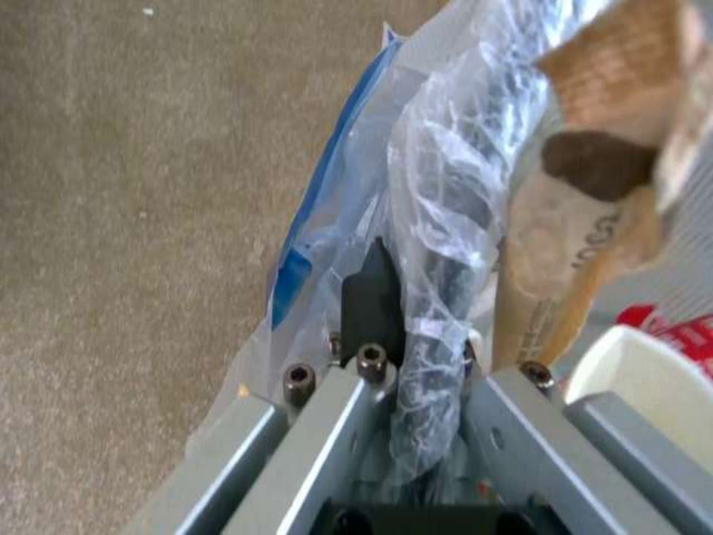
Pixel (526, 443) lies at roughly 3.1 in from the camera.
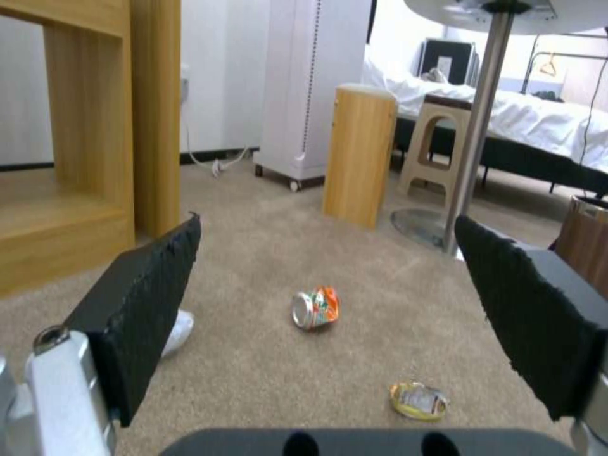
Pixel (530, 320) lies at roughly 3.3 in from the camera.
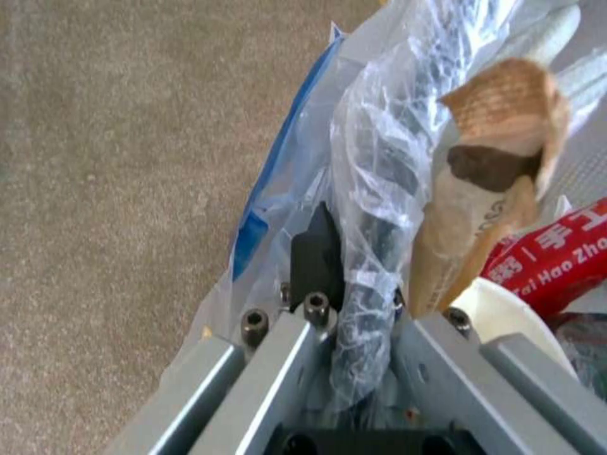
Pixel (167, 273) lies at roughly 13.2 in from the camera.
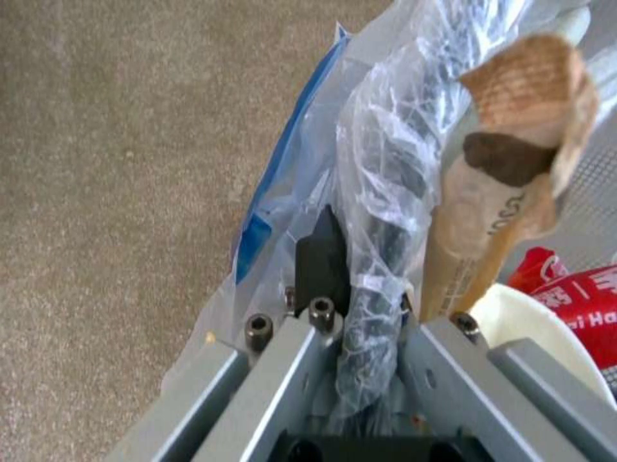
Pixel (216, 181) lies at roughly 14.3 in from the camera.
